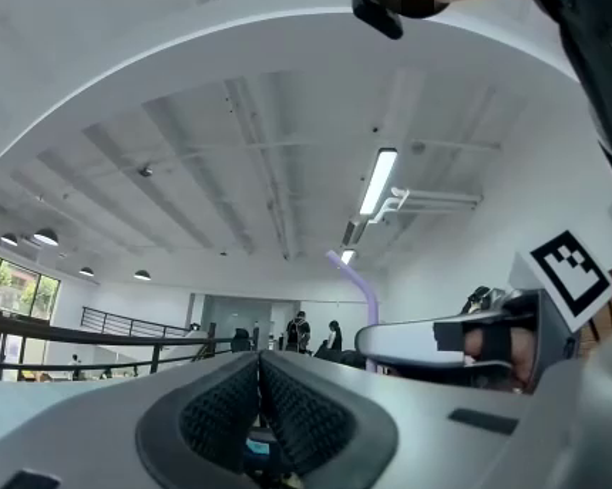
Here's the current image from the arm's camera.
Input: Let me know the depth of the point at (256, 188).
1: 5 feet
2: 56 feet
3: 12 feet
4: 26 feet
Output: 3
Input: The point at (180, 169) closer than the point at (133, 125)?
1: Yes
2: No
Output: 2
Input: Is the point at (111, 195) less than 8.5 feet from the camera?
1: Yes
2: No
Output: 2
